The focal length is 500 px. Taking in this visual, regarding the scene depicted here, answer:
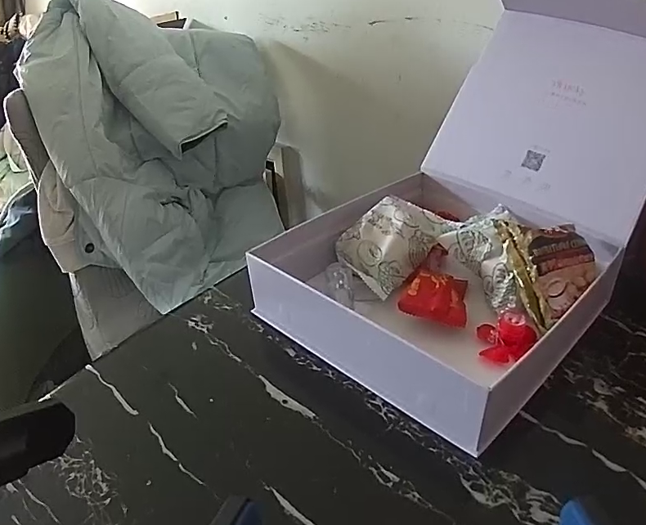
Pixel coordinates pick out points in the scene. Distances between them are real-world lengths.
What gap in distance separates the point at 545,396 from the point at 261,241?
739 millimetres

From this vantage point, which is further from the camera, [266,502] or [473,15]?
[473,15]

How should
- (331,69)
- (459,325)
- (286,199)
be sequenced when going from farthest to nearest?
1. (286,199)
2. (331,69)
3. (459,325)

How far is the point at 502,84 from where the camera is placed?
480 millimetres

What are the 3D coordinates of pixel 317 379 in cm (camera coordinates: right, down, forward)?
(-0.4, 8.3, 35.3)

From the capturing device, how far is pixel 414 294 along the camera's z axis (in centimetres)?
38.2

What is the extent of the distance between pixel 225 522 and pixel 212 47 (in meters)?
1.012

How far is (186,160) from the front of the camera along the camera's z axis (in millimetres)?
901

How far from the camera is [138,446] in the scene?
1.033 ft

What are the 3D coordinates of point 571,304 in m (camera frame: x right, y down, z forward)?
(0.185, 0.026, 0.342)

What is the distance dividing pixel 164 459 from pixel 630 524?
0.298 meters

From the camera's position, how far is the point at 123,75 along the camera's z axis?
0.806m

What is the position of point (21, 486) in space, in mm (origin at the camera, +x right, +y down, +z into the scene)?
(-225, 142, 289)

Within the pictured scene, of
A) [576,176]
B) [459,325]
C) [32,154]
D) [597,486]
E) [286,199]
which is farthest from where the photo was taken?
[286,199]

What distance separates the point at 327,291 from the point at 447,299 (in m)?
0.108

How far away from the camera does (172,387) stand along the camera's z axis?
1.182 feet

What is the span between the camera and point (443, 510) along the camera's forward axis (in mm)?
253

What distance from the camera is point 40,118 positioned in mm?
736

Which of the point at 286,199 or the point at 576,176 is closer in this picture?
the point at 576,176

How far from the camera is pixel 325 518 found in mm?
258

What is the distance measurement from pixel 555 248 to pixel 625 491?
18.4 cm

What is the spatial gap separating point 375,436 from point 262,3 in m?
0.931

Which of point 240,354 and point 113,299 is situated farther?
point 113,299
